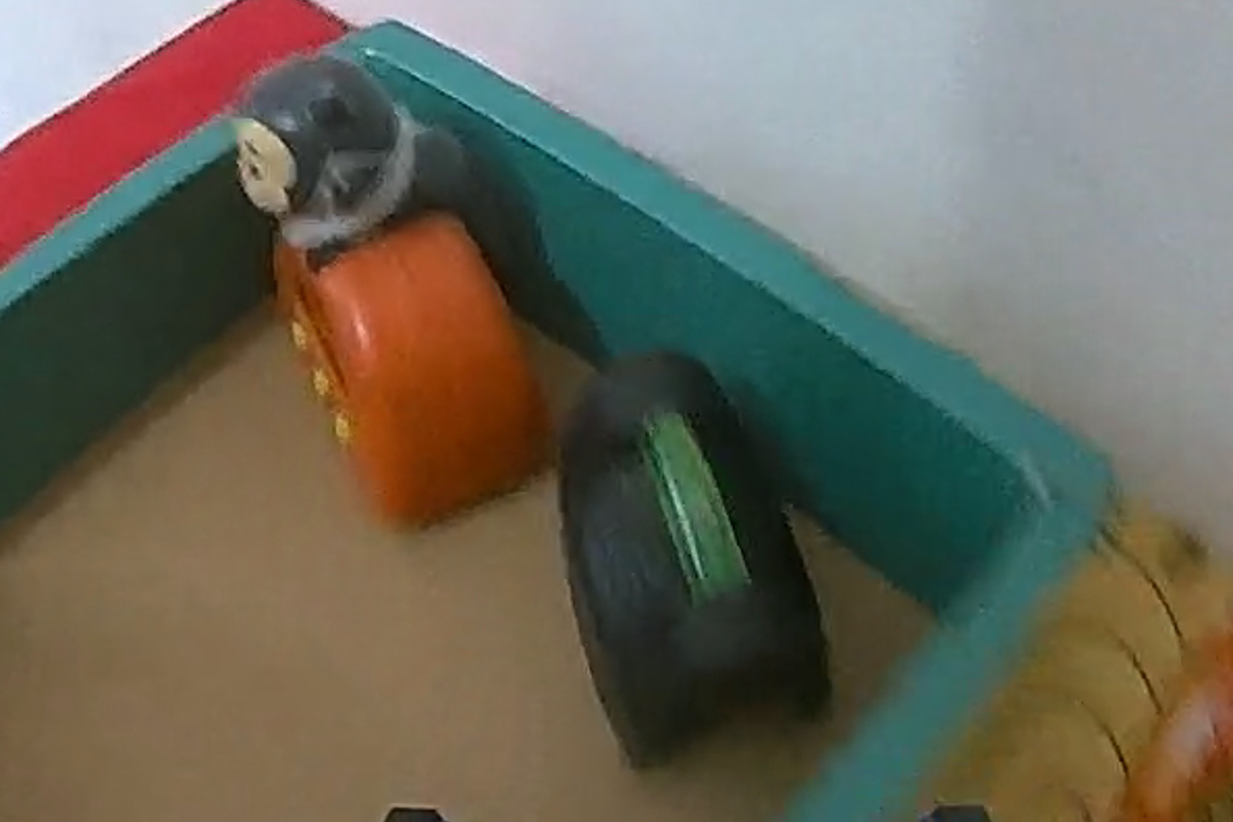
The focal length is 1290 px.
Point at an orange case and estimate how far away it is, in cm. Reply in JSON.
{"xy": [403, 331], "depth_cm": 21.7}
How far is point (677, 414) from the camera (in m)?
0.211
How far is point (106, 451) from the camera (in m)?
0.251
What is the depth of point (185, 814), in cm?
21.1
